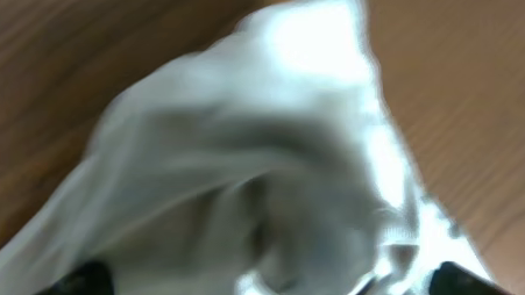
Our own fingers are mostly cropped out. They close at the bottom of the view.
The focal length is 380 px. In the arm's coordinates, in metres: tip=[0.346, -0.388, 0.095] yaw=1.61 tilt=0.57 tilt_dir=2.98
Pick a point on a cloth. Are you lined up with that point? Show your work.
Cloth: pixel (246, 202)
Spot straight below the gripper: (246, 235)
Error right in the picture ≈ -0.003 m
Error up in the picture ≈ 0.018 m
Picture right, in the arm's axes = (cos(yaw), sin(yaw)) = (cos(1.61), sin(1.61)) = (-0.039, 0.999)
Picture up, in the arm's axes = (-sin(yaw), cos(yaw)) = (-0.999, -0.039)
Move = error right × picture right + error up × picture up = -0.003 × (-0.039, 0.999) + 0.018 × (-0.999, -0.039) = (-0.018, -0.004) m
New position = tip + move = (0.346, -0.388) + (-0.018, -0.004) = (0.328, -0.392) m
Distance to move = √((-0.018)² + (-0.004)²) = 0.018 m
Lined up (within 0.02 m)? 0.018 < 0.02, so yes
